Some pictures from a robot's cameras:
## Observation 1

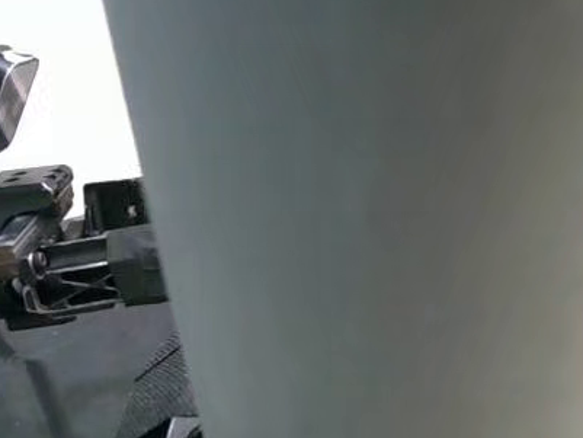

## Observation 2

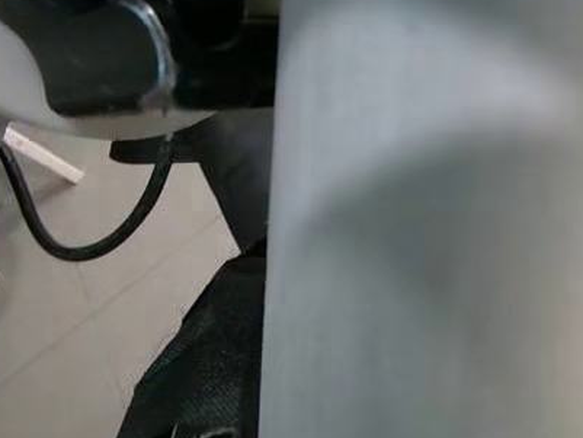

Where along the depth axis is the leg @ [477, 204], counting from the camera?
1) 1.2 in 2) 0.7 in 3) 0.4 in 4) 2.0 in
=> 4)
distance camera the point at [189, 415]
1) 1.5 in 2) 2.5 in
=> 2)
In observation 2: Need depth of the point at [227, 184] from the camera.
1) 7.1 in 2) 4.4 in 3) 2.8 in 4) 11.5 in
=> 4)
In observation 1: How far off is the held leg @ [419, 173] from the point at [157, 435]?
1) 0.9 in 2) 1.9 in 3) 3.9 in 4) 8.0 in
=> 2)
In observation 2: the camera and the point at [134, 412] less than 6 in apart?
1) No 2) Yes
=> 2)
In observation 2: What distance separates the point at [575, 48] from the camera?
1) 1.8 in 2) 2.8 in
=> 1)
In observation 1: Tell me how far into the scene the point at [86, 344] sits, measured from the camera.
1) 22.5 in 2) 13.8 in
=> 2)
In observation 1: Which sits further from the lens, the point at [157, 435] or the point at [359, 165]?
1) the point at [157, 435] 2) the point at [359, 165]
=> 1)
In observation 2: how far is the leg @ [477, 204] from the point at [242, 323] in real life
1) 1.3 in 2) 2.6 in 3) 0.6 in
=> 1)
